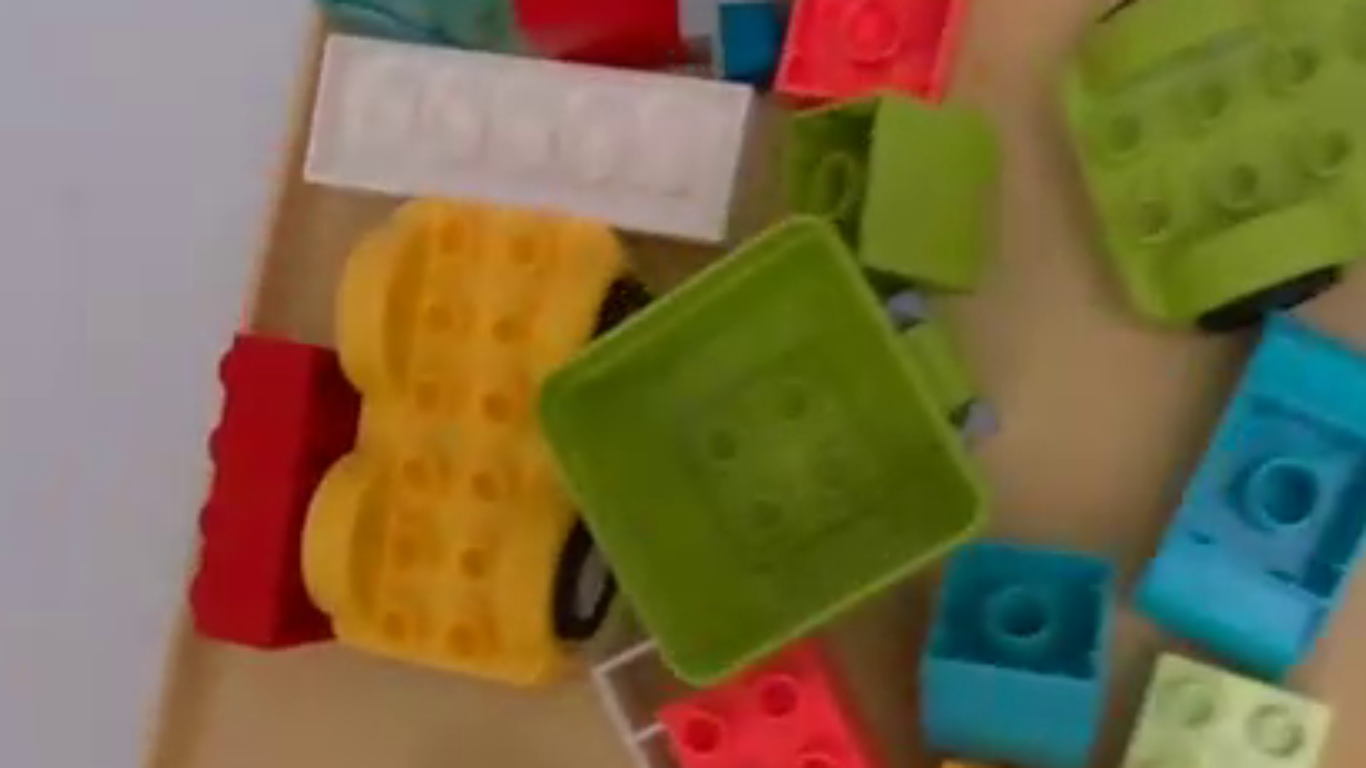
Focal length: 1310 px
Query: If the aim is to nudge the long white brick at pixel 532,131 so it ends up further from the green open-topped block at pixel 763,455, should the gripper contact the long white brick at pixel 532,131 on its left or right side from the camera's perspective?
Result: Right
Query: If the yellow wheeled block at pixel 455,372 were knocked directly away from the green open-topped block at pixel 763,455, would it slide toward the left or right edge of the picture?
Result: Left
Query: Sweeping your gaze down the frame from its upper edge, which would you notice first, the green open-topped block at pixel 763,455 or the long white brick at pixel 532,131?
Result: The long white brick
